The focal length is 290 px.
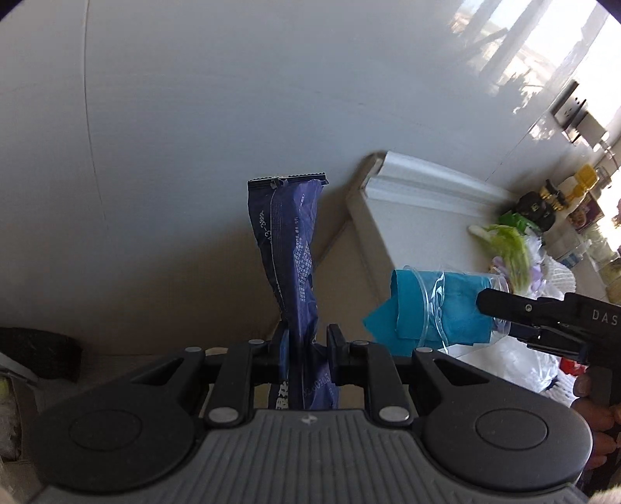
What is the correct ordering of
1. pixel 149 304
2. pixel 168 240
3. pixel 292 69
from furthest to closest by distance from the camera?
pixel 149 304
pixel 168 240
pixel 292 69

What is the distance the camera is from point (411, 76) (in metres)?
0.247

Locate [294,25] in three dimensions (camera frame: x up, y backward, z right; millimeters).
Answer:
(203, -183, -12)

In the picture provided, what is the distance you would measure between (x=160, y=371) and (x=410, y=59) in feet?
1.054

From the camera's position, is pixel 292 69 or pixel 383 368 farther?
pixel 292 69

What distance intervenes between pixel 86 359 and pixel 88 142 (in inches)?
31.95

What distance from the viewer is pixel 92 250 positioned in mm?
348

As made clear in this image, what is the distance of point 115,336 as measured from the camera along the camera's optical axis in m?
0.629

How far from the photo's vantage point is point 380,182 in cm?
36.8

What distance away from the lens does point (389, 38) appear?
20.5cm

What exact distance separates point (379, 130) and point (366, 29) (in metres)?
0.129

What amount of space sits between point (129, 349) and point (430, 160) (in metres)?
0.896

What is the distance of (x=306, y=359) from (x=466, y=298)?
12.3 cm

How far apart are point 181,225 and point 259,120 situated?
18.4cm

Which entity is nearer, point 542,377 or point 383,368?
point 383,368

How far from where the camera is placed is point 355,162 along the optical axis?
1.134ft

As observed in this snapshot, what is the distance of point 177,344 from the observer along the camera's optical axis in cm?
76.1

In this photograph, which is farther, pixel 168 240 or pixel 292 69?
pixel 168 240

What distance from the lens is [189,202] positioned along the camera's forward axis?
335mm

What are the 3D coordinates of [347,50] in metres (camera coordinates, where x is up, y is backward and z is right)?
(0.198, -0.214, 0.036)

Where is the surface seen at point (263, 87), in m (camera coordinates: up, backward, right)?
(0.165, -0.233, -0.042)

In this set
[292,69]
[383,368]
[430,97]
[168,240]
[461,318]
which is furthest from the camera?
[168,240]

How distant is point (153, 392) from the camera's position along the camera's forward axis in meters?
0.061
